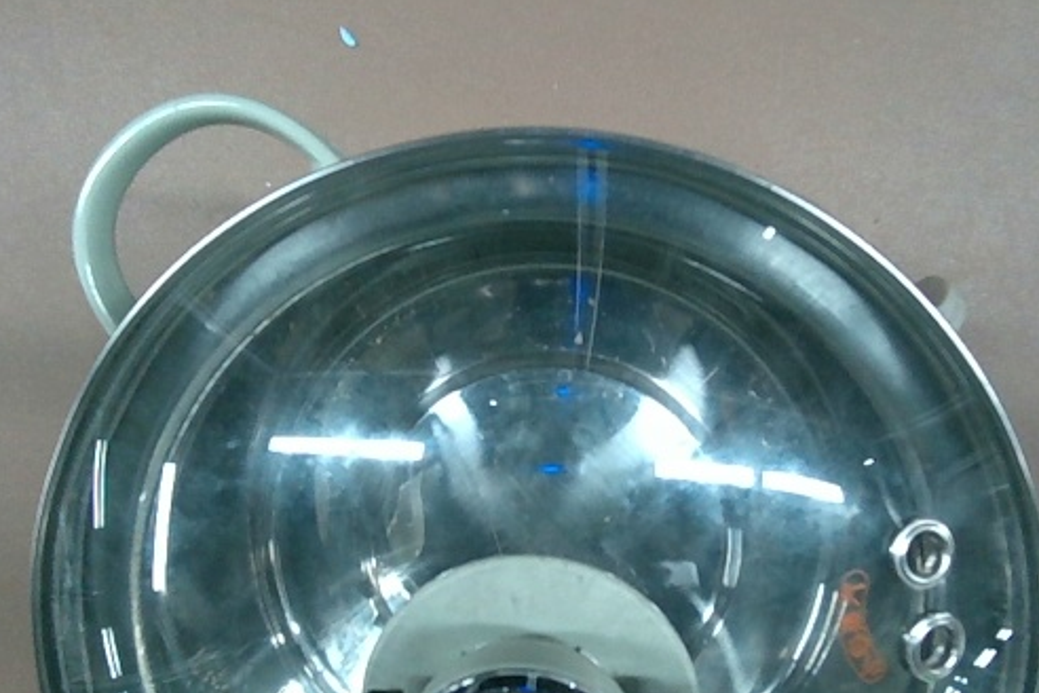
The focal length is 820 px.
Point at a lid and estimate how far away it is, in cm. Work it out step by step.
Position in the image: (602, 353)
Edges: (55, 466), (1034, 509)
Size in the image = √((1034 - 55)² + (509 - 466)²) = 980 px
Physical size ≈ 21.0 cm
Depth = focal length · physical size / size in the image = 820 · 21.0 / 980 = 17.6 cm
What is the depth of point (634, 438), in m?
0.180
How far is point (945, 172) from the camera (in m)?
0.296
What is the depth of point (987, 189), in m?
0.297
